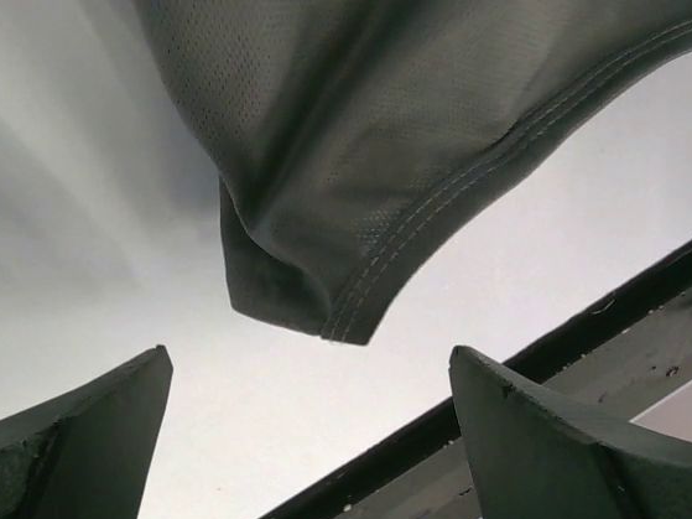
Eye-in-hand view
Measured along the approach axis, the fingertips are short of the grey fabric at x=360, y=123 by 2.8 cm.
The grey fabric at x=360, y=123 is positioned to the gripper's right.
